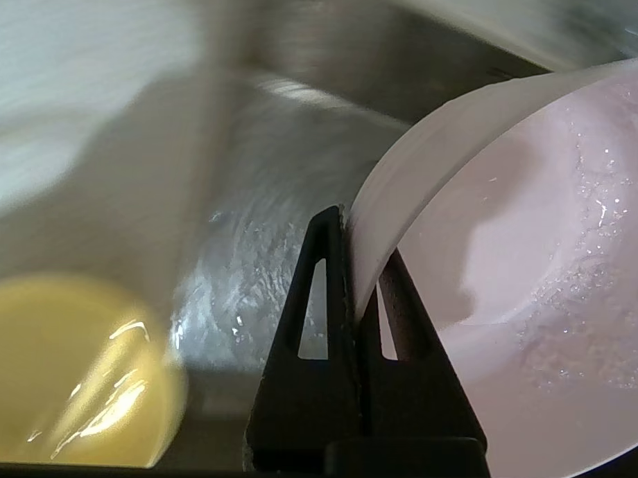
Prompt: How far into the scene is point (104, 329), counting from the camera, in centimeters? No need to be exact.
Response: 27 cm

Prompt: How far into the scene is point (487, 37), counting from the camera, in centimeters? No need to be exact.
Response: 38 cm

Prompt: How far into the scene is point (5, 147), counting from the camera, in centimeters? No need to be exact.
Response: 25 cm

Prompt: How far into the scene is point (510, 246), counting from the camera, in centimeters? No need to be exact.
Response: 17 cm

